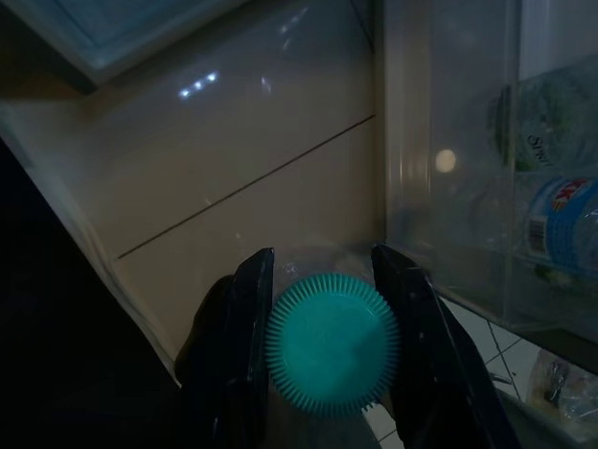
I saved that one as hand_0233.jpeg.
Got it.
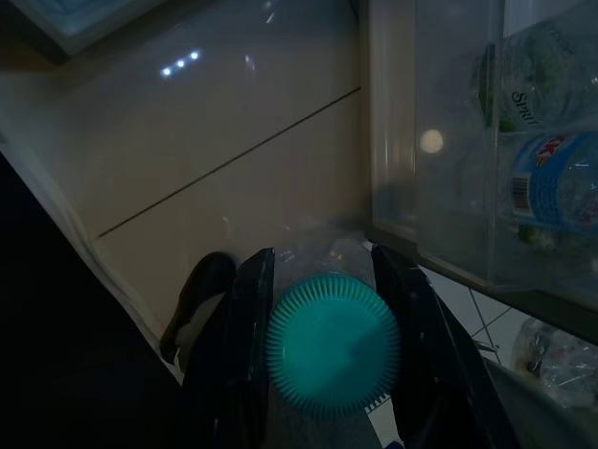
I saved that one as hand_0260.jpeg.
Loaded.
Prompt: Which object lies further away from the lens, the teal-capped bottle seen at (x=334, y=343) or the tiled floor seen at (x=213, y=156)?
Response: tiled floor

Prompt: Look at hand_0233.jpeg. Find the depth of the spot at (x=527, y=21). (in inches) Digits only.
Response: 11.9

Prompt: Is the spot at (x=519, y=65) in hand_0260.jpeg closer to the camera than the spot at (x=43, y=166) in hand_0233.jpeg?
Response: Yes

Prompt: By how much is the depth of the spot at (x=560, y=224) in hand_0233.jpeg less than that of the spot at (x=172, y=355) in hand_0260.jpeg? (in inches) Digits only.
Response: 16.7

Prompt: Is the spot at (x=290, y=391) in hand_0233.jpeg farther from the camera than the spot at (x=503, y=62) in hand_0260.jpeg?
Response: No

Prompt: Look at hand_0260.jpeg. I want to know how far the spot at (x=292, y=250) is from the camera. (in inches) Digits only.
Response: 27.7

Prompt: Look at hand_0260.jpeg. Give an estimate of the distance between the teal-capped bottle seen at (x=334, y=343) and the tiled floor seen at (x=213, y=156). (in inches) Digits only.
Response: 23.6

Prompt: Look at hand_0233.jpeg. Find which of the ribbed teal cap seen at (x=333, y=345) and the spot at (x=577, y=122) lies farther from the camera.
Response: spot at (x=577, y=122)

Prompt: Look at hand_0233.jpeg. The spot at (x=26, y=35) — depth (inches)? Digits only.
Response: 15.7

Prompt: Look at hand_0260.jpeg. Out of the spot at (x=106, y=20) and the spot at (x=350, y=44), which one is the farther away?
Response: spot at (x=350, y=44)

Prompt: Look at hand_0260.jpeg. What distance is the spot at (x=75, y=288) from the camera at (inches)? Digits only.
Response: 25.2

